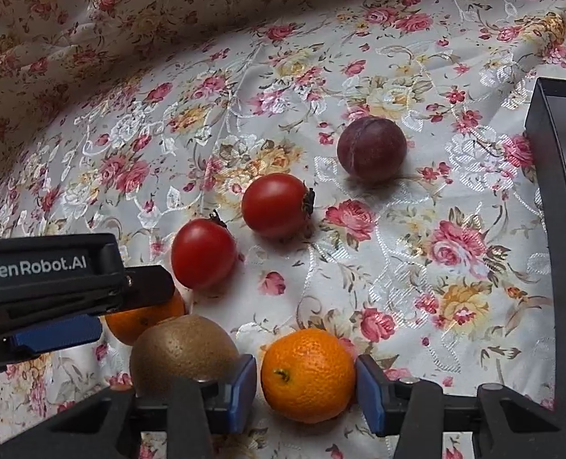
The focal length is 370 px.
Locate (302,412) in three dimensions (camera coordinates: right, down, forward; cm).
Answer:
(0.6, 6.3, 12.1)

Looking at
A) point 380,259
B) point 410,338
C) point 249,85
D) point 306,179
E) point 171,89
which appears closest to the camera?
point 410,338

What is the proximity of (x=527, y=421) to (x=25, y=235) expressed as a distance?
36.9 centimetres

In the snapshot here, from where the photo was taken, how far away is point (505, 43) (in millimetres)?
211

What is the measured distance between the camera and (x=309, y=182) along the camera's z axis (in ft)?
0.700

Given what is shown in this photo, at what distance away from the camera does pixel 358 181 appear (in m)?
0.203

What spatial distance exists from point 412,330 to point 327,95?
0.158 meters

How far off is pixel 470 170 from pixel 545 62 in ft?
0.403

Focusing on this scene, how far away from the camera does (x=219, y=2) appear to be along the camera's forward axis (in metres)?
0.299

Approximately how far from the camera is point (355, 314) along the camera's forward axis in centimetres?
17.1

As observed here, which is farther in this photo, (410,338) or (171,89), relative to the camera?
(171,89)

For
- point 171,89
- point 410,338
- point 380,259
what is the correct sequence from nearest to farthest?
point 410,338 → point 380,259 → point 171,89

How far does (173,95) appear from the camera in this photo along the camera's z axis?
29.2cm

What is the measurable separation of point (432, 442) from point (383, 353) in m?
0.105

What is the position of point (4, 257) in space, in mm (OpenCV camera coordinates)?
(-77, 5, 84)

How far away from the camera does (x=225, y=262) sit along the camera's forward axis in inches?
7.47

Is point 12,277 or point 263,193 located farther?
point 263,193

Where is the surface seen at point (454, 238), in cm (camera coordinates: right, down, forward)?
(8.4, 0.3, 17.3)

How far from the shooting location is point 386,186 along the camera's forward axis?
0.644 ft

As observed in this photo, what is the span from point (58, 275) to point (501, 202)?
19.6cm

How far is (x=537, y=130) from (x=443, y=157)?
5.6cm

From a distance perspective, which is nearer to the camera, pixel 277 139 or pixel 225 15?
pixel 277 139

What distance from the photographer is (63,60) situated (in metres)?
0.309
